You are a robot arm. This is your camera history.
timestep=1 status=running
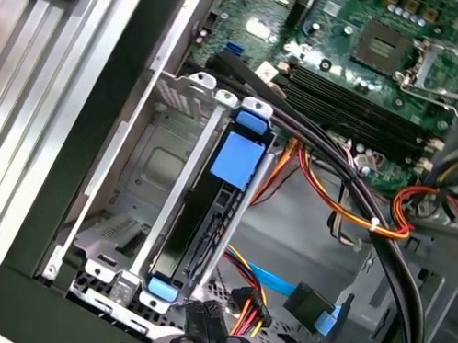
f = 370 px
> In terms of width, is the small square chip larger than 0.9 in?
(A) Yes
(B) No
A
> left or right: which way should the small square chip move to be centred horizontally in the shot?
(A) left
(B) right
A
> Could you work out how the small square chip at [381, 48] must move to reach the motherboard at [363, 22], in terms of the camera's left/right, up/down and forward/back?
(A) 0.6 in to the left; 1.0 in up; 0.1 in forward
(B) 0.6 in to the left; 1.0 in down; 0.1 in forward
A
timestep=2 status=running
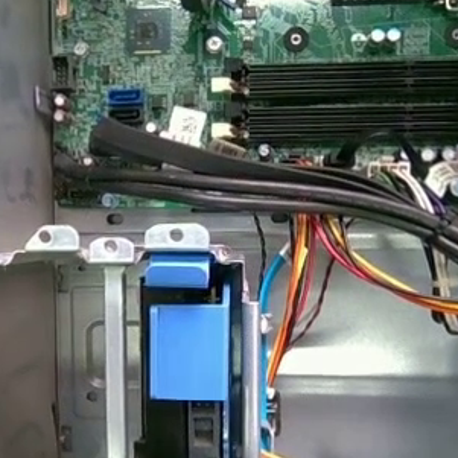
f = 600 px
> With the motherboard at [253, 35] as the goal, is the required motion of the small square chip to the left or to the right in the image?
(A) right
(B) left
A
